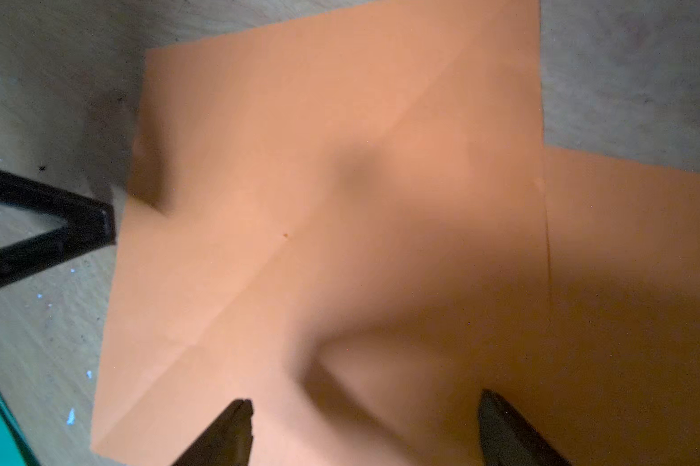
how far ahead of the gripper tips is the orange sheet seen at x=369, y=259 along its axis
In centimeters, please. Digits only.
3.7
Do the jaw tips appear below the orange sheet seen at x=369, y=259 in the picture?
yes
